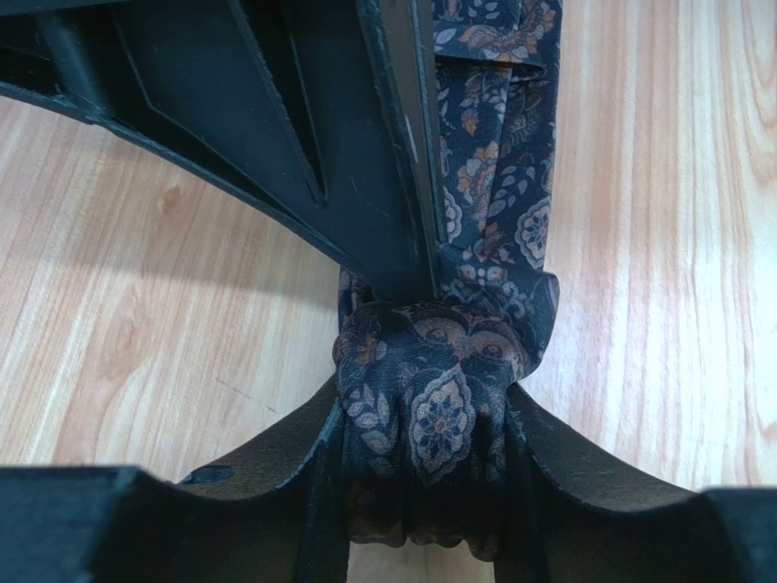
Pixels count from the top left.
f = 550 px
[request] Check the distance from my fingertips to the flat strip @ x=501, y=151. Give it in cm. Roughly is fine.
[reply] 7 centimetres
